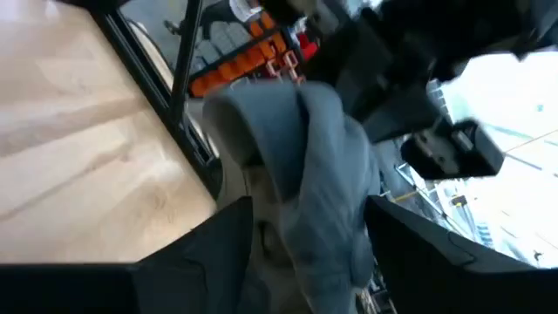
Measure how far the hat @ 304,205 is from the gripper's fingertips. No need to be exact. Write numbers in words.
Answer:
Sixteen millimetres.
